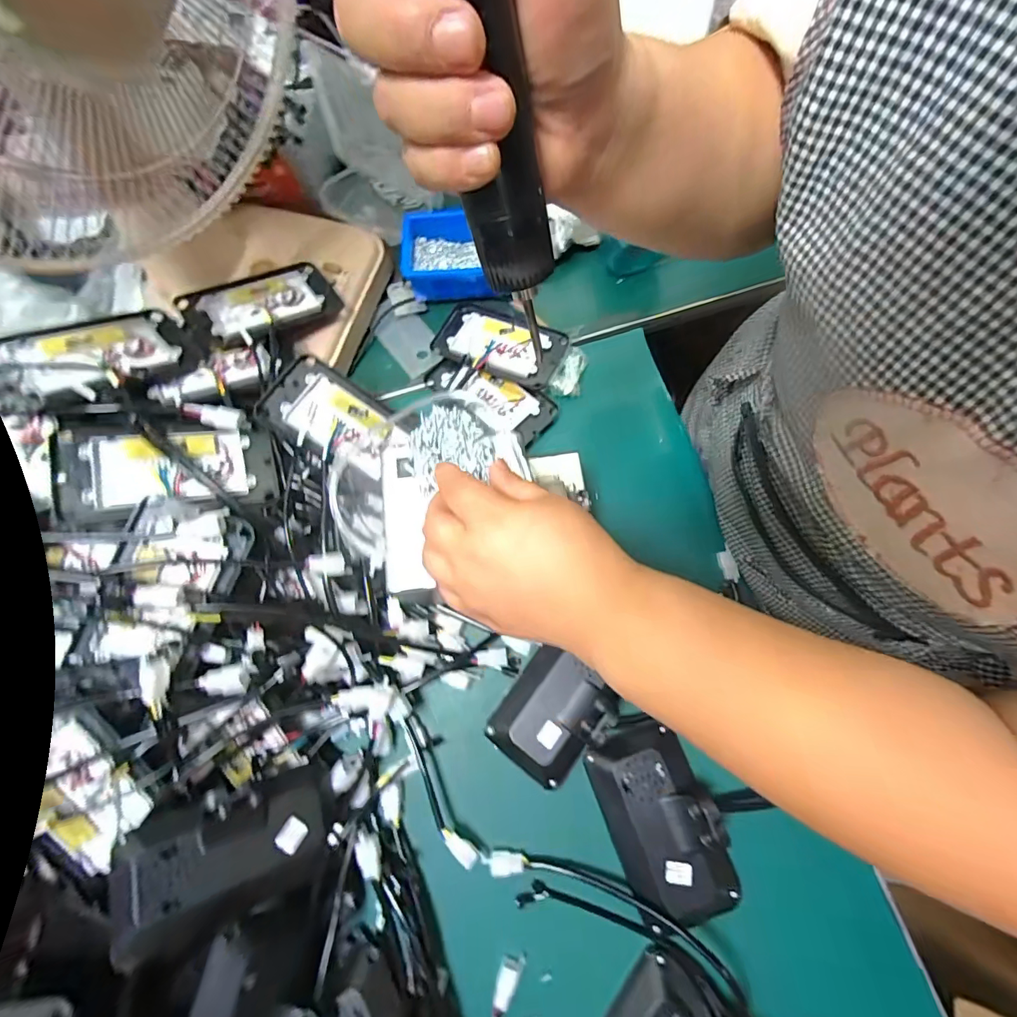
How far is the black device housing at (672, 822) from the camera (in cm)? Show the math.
Edge pixels: (623, 722), (704, 923)
Real span ≈ 19.2 cm
Span in the image = √((704 - 623)² + (923 - 722)²) = 217 px
Focal length ≈ 460 px
Depth = focal length · real span / span in the image = 460 · 19.2 / 217 = 40.7 cm
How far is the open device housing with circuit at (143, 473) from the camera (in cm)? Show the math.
Edge pixels: (52, 474), (272, 466)
Real span ≈ 19.4 cm
Span in the image = √((272 - 52)² + (474 - 466)²) = 220 px
Depth = focal length · real span / span in the image = 460 · 19.4 / 220 = 40.6 cm
